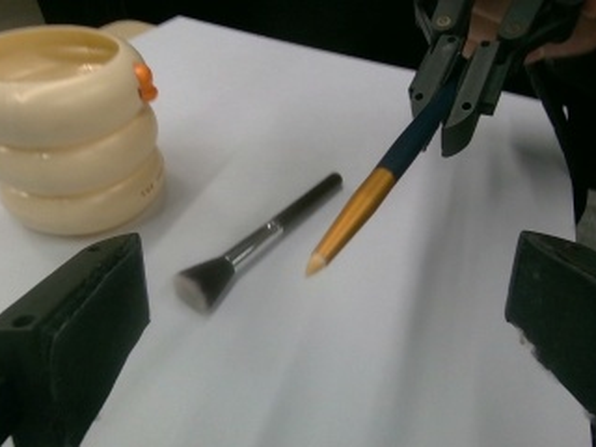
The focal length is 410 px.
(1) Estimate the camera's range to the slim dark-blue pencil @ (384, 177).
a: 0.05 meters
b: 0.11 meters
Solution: b
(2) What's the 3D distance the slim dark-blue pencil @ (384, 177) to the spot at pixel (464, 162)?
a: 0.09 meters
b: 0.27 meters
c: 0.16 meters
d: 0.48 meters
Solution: b
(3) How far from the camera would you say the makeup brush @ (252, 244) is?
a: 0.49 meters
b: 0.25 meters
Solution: b
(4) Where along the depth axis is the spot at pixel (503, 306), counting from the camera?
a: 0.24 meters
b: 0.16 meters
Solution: a
